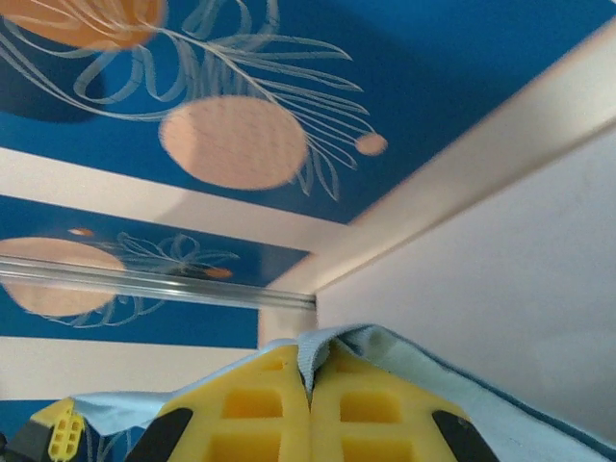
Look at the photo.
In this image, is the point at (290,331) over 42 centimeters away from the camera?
yes

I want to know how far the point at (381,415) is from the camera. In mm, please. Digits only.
71

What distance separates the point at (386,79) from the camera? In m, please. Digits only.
0.36

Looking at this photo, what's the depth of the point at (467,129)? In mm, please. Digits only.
424

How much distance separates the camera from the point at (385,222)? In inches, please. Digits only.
25

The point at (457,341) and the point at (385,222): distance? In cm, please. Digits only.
21

